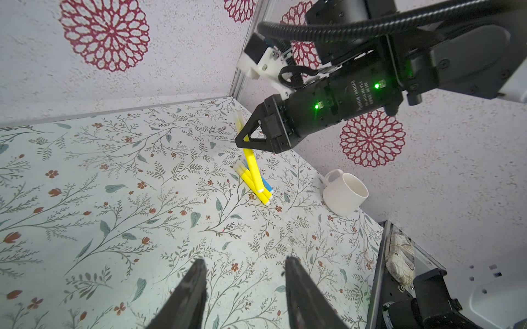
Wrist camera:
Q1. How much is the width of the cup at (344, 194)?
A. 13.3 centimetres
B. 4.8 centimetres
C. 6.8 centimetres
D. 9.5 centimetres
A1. A

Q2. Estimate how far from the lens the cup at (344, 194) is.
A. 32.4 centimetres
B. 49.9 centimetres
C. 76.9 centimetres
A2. B

